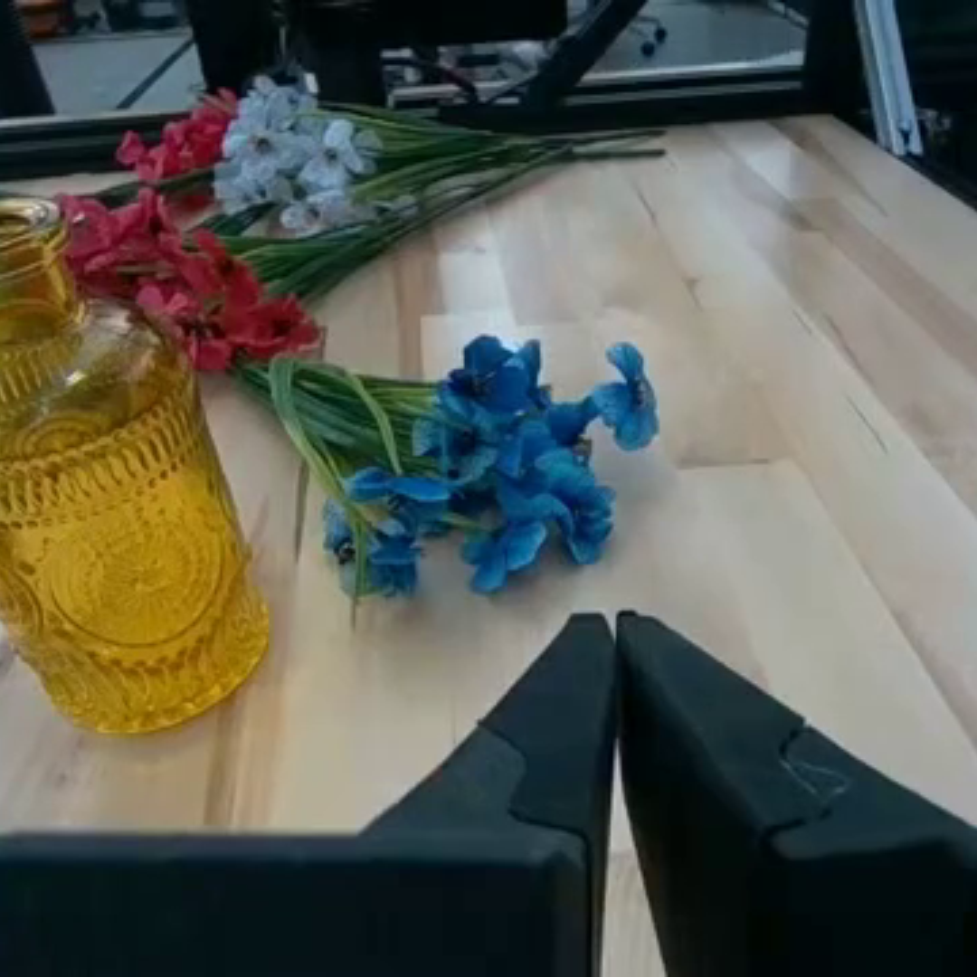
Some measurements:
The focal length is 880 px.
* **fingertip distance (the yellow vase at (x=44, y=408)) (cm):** 14.2
